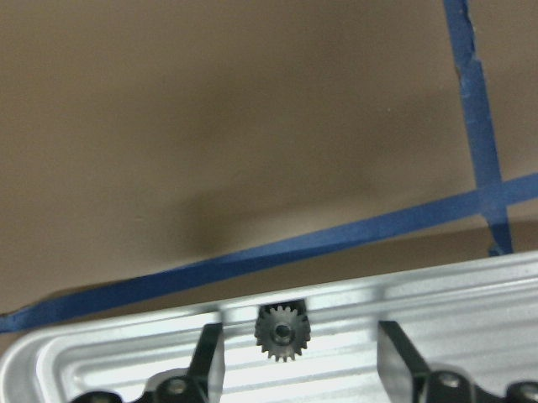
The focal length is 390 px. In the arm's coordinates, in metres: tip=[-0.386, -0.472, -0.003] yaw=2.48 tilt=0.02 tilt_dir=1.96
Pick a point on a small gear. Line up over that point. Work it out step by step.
Small gear: pixel (282, 325)
Going straight down, the gripper lands at: (299, 342)
Offset right in the picture ≈ -0.008 m
Offset up in the picture ≈ 0.013 m
Picture right, in the arm's axes = (cos(yaw), sin(yaw)) = (cos(2.48), sin(2.48)) = (-0.789, 0.614)
Picture up, in the arm's axes = (-sin(yaw), cos(yaw)) = (-0.614, -0.789)
Move = offset right · picture right + offset up · picture up = -0.008 · (-0.789, 0.614) + 0.013 · (-0.614, -0.789) = (-0.002, -0.015) m
New position = tip + move = (-0.386, -0.472) + (-0.002, -0.015) = (-0.388, -0.487) m
Length of the move = √((-0.002)² + (-0.015)²) = 0.015 m
Lined up before the move (within 0.02 m)? 0.015 < 0.02, so yes
